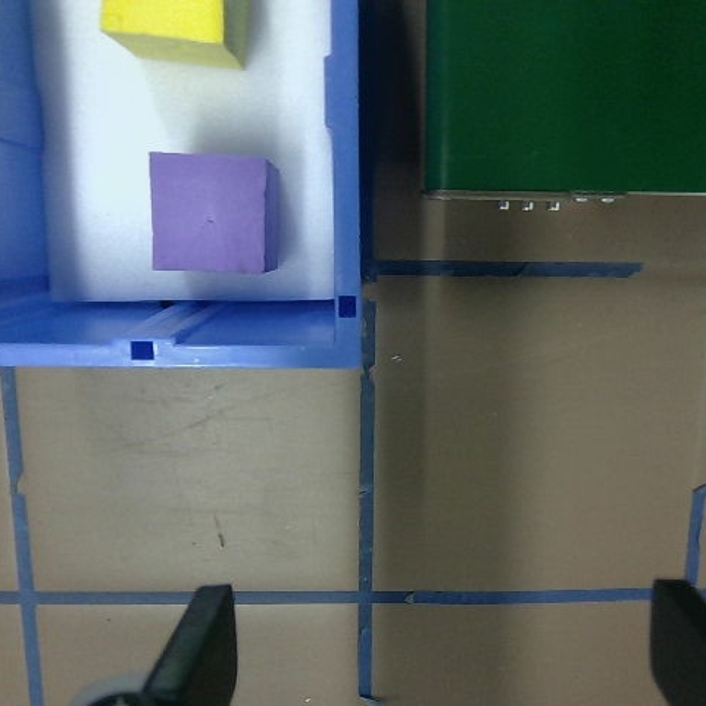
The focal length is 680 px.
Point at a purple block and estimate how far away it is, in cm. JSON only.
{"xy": [212, 214], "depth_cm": 35.0}
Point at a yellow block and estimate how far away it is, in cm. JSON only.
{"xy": [172, 22], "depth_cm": 33.3}
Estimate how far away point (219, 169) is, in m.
0.347
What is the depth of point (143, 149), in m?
0.400
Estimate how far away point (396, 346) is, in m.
0.461
